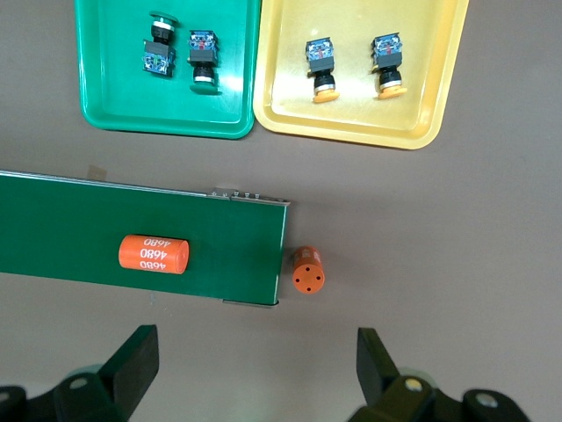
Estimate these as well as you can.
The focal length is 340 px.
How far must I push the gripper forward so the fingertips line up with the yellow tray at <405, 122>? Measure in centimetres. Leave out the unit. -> 35.4
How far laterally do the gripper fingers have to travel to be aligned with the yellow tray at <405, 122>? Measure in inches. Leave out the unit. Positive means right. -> +7.7
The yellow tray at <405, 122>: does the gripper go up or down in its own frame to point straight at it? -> up
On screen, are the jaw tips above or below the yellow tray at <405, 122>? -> below
